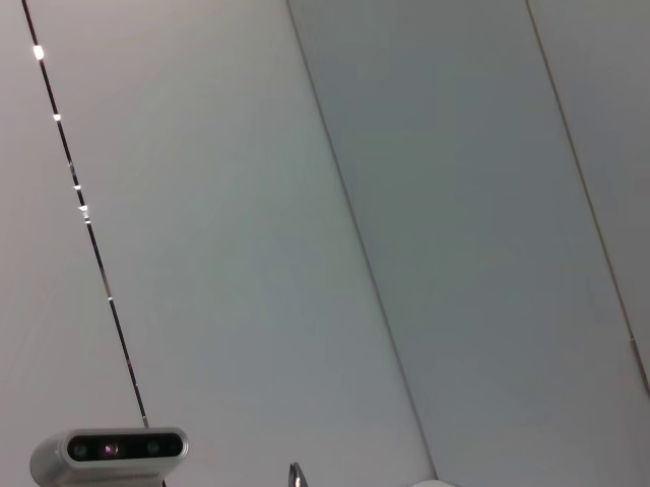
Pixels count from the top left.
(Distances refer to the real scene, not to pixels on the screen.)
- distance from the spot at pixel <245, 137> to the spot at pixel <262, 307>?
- 24cm
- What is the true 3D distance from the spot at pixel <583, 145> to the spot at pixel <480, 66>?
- 13cm
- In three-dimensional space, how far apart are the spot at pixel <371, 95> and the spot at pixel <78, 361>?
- 49cm
